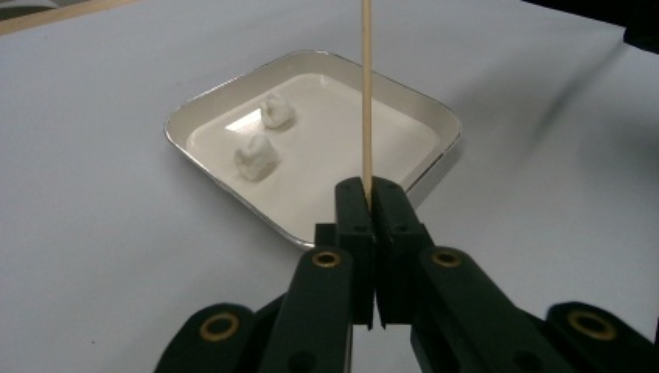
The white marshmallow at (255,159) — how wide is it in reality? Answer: Around 0.023 m.
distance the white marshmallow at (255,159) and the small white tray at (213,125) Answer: Around 0.063 m.
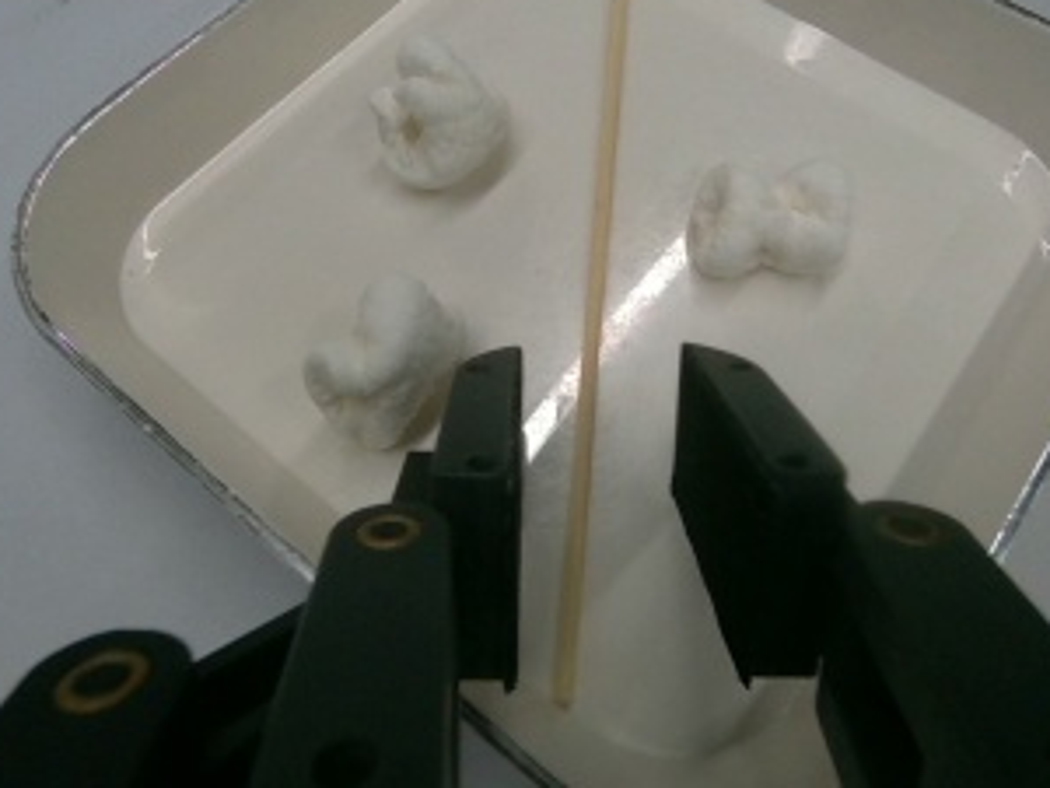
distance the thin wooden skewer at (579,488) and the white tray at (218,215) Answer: Around 0.082 m.
